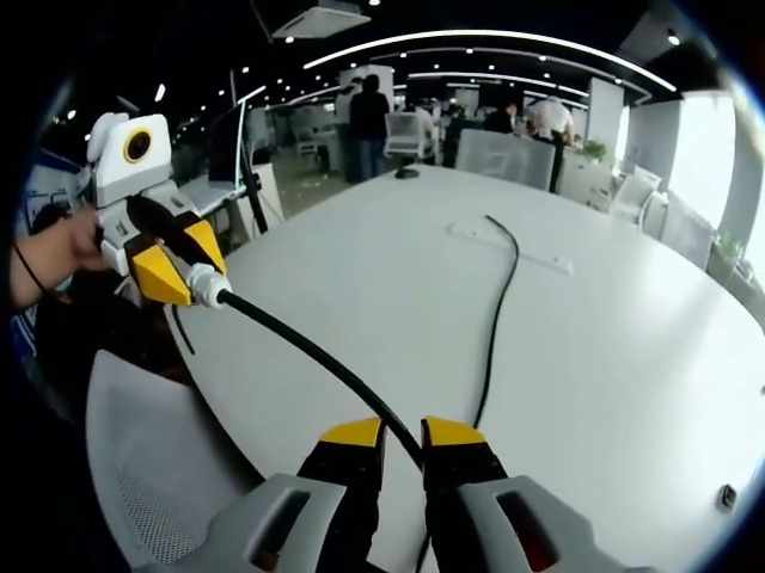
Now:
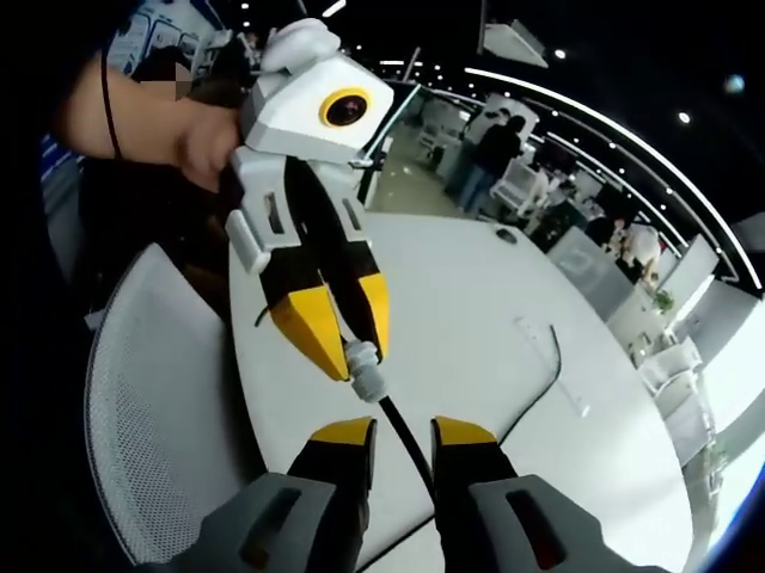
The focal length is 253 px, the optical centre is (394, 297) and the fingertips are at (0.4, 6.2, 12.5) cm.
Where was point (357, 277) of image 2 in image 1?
[184, 229]
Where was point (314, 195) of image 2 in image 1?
[147, 206]
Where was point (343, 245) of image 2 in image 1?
[172, 220]
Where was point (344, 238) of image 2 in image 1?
[171, 215]
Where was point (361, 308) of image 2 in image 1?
[190, 245]
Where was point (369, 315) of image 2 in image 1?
[197, 246]
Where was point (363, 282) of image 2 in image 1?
[188, 230]
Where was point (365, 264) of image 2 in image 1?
[189, 221]
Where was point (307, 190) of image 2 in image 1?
[142, 206]
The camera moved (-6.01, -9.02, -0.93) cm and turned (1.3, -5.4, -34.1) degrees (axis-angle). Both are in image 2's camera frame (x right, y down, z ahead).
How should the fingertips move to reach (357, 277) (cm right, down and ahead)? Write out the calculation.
In image 1: (184, 229)
Lens distortion: too large to triangulate
Estimated depth ≈ 13.6 cm
Right of the camera = (x − centre x) × depth / focal length = (357 − 394) × 13.6 / 253 = -2.0 cm
Down from the camera = (y − centre y) × depth / focal length = (277 − 297) × 13.6 / 253 = -1.1 cm
Offset = (right, down, depth) − fingertips = (-2.0, -1.1, 13.6) − (0.4, 6.2, 12.5) = (-2.4, -7.3, 1.1) cm
Between the fingers? no
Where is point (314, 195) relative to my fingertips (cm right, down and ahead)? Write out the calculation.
In image 1: (147, 206)
Lens distortion: too large to triangulate
Estimated depth ≈ 14.2 cm
Right of the camera ≈ -4.9 cm
Down from the camera ≈ -6.3 cm
Offset = (right, down, depth) − fingertips = (-4.9, -6.3, 14.2) − (0.4, 6.2, 12.5) = (-5.3, -12.5, 1.7) cm
Between the fingers? no
